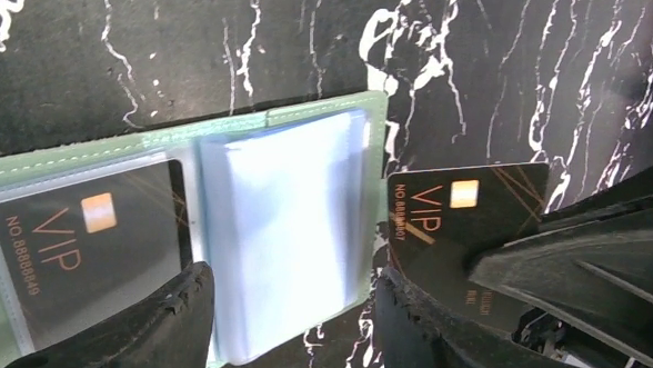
Q1. Should someone push the dark VIP credit card seen at <463, 209> leftward, as the camera sees it, to bring it within the gripper's reach?
A1. yes

Q2. For a person standing where the camera is and facing the same way, which hand, right or left, is nearer to the sage-green card holder seen at <29, 219>?
A2. left

